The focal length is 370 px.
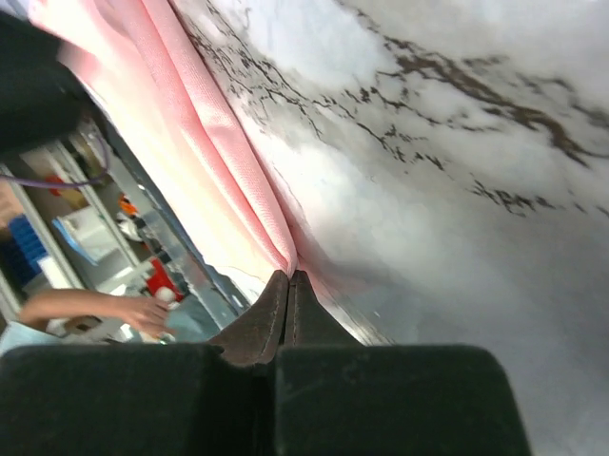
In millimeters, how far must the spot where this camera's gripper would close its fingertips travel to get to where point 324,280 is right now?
13

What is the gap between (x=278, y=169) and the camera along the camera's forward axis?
0.404 ft

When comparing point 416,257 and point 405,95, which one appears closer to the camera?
point 405,95

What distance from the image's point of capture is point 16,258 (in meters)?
2.063

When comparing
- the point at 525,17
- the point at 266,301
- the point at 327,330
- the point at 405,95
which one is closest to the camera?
the point at 525,17

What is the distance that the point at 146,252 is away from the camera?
2.214 m

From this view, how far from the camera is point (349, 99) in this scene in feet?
0.249

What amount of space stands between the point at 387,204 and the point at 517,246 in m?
0.030

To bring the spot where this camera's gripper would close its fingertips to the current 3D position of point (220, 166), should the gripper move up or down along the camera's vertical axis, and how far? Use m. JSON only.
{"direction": "up", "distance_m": 0.045}

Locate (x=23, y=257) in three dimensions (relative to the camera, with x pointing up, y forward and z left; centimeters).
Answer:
(-15.7, 206.9, 159.1)

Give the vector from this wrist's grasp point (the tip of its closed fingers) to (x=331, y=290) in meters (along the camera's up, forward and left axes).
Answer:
(-0.004, -0.001, -0.016)

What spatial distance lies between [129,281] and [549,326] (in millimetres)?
2359

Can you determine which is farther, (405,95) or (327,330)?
(327,330)

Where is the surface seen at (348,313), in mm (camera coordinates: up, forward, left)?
(-33, 147, -16)

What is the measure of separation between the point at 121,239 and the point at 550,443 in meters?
2.339

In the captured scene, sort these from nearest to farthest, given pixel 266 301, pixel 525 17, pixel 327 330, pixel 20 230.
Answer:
pixel 525 17 < pixel 327 330 < pixel 266 301 < pixel 20 230

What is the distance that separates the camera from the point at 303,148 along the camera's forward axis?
4.03 inches

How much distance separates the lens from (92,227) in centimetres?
215.1

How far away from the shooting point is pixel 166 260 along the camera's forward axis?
921 mm

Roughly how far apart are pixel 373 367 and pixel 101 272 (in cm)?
252.3

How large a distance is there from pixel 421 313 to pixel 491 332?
22mm

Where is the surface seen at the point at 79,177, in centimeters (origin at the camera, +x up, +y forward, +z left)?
(32.4, 226.7, 139.4)

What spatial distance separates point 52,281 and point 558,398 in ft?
7.907

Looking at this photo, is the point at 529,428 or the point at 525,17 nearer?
the point at 525,17

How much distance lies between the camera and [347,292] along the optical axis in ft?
0.446

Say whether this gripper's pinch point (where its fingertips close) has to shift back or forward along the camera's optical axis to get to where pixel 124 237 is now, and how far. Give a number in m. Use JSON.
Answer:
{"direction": "forward", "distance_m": 2.017}

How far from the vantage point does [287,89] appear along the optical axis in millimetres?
92
